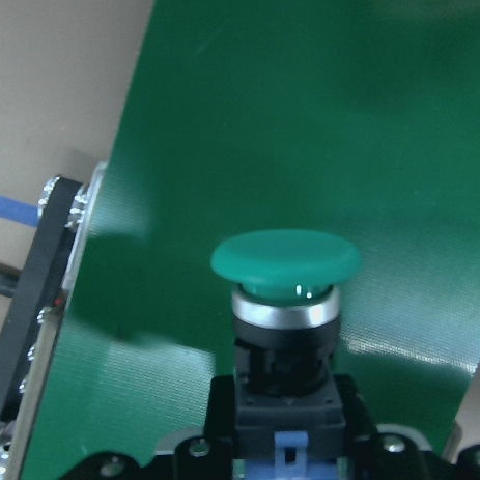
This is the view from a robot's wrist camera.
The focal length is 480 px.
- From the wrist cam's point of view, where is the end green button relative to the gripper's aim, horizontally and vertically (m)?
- You'd go 0.003 metres to the left and 0.053 metres up.
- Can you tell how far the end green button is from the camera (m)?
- Close to 0.123 metres.
